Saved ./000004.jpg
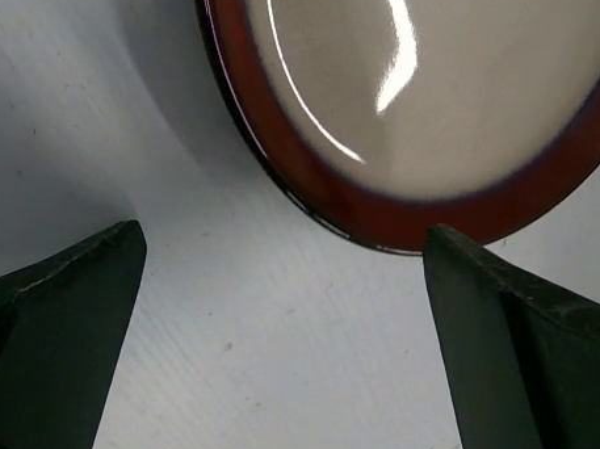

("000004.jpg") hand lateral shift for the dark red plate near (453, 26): 6 cm to the right
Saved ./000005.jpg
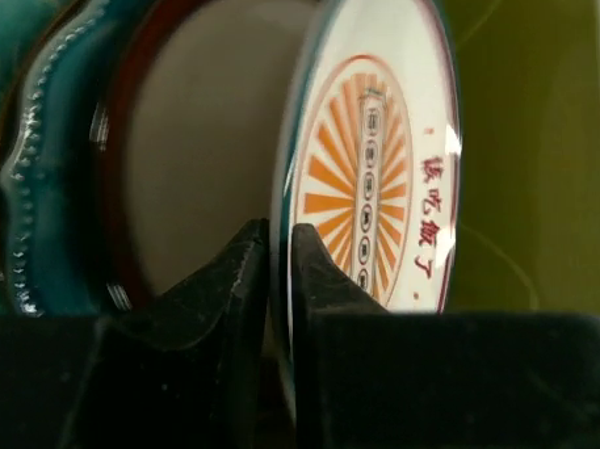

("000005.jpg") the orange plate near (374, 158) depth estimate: 21 cm
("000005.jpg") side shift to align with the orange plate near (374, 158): 4 cm to the right
